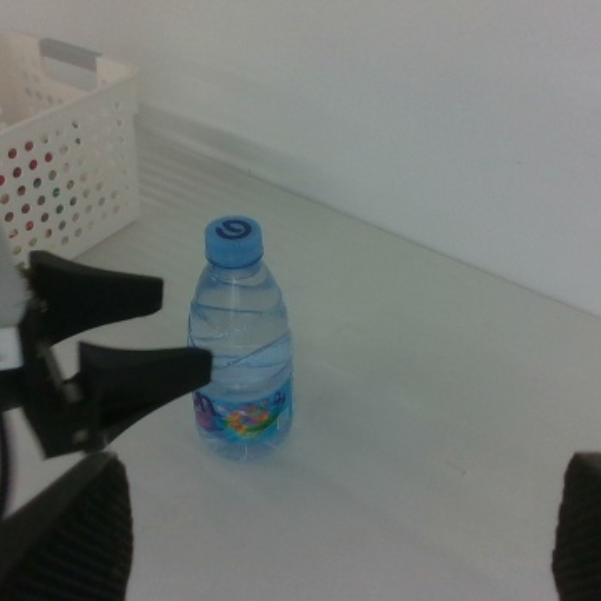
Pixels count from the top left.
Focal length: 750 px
Prompt: Does the blue cap at (232, 232) need a smaller clear spot on the shelf than the bottle at (244, 406) before the robot sets it down? Return JSON.
Response: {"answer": "yes"}

Prompt: Which would use up less space in a suitcase: the blue cap at (232, 232) or the bottle at (244, 406)? Return JSON.
Response: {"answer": "the blue cap"}

